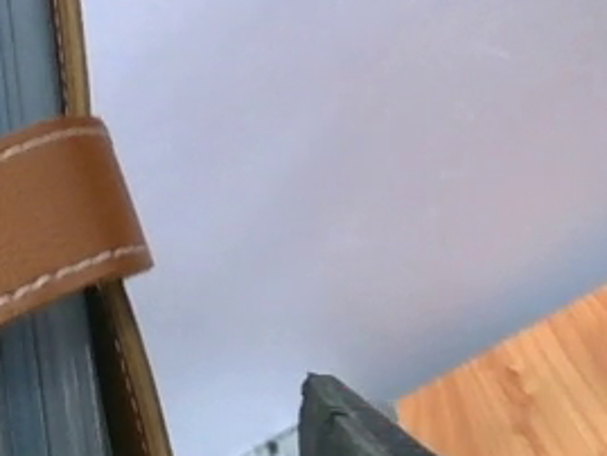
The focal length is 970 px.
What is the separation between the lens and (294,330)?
0.74 meters

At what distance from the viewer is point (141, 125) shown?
67.1 centimetres

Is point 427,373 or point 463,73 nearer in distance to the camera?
point 463,73

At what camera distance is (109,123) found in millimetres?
668

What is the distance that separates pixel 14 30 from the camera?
0.437 ft

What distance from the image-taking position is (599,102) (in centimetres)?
69.2

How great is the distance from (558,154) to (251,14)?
23.2 centimetres

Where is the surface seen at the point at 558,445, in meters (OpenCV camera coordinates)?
(0.151, 0.132, 0.613)

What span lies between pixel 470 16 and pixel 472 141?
0.09 metres

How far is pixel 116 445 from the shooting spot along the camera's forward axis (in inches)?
5.09

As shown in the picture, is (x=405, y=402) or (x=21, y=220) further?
(x=405, y=402)

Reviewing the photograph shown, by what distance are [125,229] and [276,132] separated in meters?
0.56

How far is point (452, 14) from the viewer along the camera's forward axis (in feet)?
2.17

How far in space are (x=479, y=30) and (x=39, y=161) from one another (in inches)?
22.70

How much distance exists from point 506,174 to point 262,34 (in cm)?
19.7

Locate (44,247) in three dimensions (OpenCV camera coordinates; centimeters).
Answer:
(-3.3, 0.2, 12.0)

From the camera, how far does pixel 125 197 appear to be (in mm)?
130

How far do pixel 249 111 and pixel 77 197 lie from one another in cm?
55.8

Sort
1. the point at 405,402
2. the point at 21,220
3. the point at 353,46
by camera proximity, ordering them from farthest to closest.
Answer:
the point at 405,402 → the point at 353,46 → the point at 21,220

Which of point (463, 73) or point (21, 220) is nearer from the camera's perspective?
point (21, 220)

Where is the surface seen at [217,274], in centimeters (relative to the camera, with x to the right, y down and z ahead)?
(-6.6, 3.5, 72.2)

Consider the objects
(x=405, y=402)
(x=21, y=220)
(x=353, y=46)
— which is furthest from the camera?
(x=405, y=402)

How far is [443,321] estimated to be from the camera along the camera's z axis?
0.75 metres
